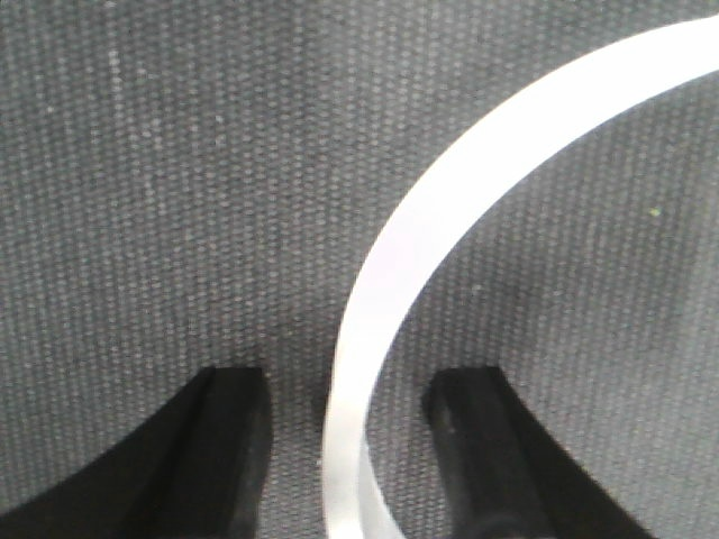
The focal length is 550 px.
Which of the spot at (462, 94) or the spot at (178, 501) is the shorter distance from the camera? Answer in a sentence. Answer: Between the spot at (178, 501) and the spot at (462, 94), the nearer to the camera turns out to be the spot at (178, 501).
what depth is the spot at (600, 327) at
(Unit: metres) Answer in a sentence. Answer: From the viewpoint of this photo, the spot at (600, 327) is 0.111 meters away.
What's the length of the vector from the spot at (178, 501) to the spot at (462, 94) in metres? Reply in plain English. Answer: Straight-line distance, the spot at (178, 501) to the spot at (462, 94): 0.078 meters.
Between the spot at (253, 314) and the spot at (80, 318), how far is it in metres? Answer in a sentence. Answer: A string stretched from the spot at (80, 318) to the spot at (253, 314) would measure 0.036 meters.
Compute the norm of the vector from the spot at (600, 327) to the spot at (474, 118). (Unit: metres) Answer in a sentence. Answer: The vector from the spot at (600, 327) to the spot at (474, 118) has a length of 0.049 meters.
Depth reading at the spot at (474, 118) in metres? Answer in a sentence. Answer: The z-distance from the camera to the spot at (474, 118) is 0.099 meters.
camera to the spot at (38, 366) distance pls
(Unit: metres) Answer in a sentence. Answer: The depth at the spot at (38, 366) is 0.119 meters.
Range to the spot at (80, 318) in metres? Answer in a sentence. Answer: The depth at the spot at (80, 318) is 0.115 meters.
